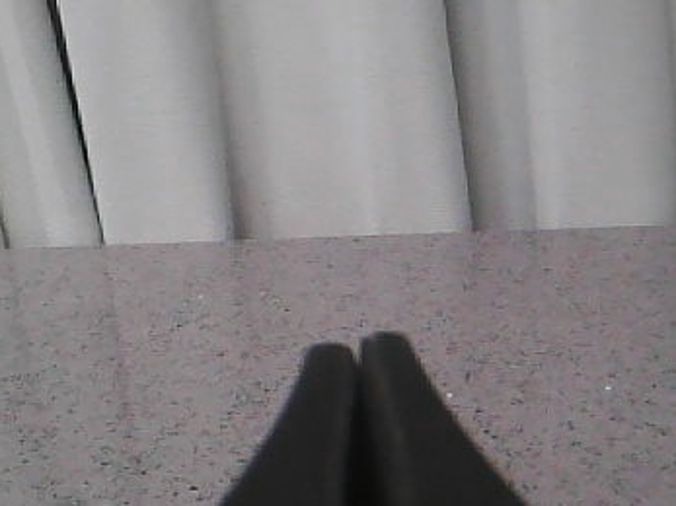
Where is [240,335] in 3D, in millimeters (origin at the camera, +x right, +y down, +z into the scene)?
(-54, 46, 544)

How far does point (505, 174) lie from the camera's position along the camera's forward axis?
0.65 meters

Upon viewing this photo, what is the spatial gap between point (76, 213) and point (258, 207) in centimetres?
13.1

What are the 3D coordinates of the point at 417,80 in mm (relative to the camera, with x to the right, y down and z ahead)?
(52, -113, 617)

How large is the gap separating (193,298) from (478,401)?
213 millimetres

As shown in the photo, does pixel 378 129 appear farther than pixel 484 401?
Yes

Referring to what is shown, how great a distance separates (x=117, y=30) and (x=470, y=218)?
273mm

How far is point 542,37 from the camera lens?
0.60 metres

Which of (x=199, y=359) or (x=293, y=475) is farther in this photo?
(x=199, y=359)

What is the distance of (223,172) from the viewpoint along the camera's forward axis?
68.0 centimetres

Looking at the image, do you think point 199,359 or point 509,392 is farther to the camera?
point 199,359

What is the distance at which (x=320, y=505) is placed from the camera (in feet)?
0.26

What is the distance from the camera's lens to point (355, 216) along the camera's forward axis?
67.3cm

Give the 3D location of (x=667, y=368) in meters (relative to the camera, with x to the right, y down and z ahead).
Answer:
(0.157, 0.055, 0.461)

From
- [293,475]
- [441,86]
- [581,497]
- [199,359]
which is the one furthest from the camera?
[441,86]

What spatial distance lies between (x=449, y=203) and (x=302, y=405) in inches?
21.87

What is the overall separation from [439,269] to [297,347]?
11.9 centimetres

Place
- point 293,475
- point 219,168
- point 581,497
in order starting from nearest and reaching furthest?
point 293,475
point 581,497
point 219,168

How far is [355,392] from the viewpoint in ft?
0.33

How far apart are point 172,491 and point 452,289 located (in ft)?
0.72

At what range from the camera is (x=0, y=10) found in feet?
2.12

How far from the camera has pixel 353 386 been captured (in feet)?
0.33

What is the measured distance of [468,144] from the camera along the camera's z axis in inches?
25.55
